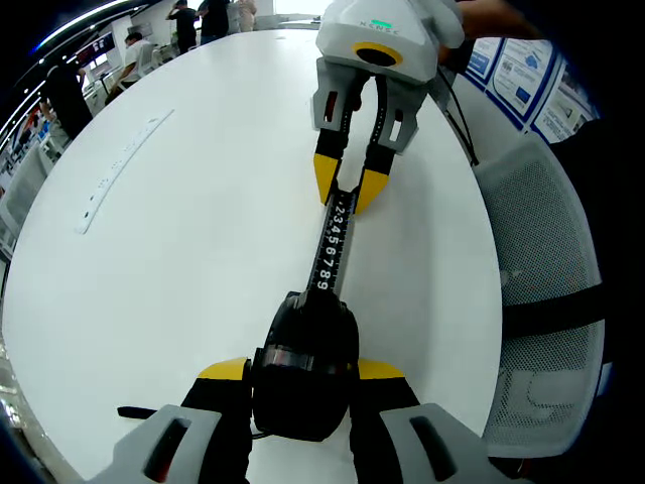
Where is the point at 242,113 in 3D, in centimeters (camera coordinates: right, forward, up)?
(-10.8, 27.6, 22.9)

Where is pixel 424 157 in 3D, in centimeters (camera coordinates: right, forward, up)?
(17.1, 25.8, 14.4)

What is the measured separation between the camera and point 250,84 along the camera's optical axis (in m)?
0.330

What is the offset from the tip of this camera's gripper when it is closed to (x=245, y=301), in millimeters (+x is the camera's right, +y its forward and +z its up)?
(-57, 54, 19)

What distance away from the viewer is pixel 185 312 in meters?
0.162

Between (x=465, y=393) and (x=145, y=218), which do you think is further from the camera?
(x=145, y=218)

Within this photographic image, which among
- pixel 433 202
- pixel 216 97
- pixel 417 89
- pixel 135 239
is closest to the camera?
pixel 417 89

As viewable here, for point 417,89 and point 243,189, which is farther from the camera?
point 243,189

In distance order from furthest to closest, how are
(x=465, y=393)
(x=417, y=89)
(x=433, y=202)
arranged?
(x=433, y=202) > (x=465, y=393) > (x=417, y=89)

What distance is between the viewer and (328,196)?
0.619 ft

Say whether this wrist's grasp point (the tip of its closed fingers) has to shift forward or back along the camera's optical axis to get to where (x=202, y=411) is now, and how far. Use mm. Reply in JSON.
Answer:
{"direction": "back", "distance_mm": 63}

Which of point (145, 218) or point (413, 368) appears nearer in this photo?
point (413, 368)

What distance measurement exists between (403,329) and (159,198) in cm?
30.1

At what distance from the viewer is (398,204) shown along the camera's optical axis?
0.716 ft

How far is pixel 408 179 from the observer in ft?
0.771

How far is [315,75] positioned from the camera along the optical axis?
0.360 m

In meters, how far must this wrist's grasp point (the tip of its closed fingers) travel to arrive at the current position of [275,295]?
0.071

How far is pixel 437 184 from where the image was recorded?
0.239m

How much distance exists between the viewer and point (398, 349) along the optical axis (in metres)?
0.161

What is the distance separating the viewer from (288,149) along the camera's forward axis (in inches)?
9.49

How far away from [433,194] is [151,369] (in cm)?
37.0

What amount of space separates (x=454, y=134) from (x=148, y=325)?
567mm

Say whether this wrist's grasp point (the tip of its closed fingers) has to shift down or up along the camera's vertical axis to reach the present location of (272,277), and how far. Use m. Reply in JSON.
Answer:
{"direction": "up", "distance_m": 0.039}

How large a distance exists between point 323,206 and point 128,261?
22.6 centimetres

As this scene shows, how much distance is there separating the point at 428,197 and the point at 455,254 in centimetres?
7.8

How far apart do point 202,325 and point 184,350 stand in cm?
3.0

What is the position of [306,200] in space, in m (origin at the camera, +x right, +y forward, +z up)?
(-0.003, 0.212, 0.056)
